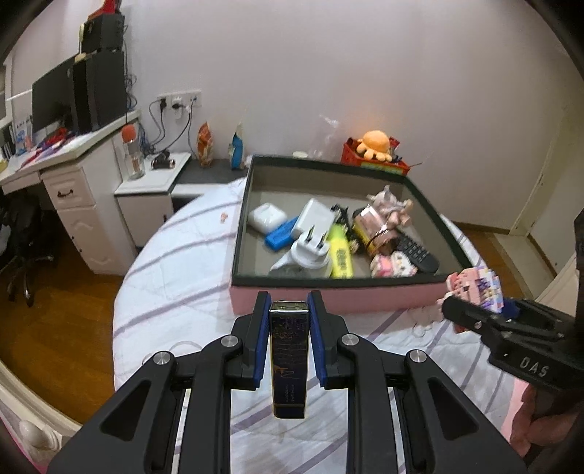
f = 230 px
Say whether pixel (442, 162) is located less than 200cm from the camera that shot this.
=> Yes
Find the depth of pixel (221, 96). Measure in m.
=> 0.915m
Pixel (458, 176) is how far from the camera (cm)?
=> 131.0cm
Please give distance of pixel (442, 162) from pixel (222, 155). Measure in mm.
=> 1448mm
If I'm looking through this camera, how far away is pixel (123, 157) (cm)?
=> 78.6cm
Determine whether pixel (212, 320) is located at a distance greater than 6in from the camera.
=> Yes
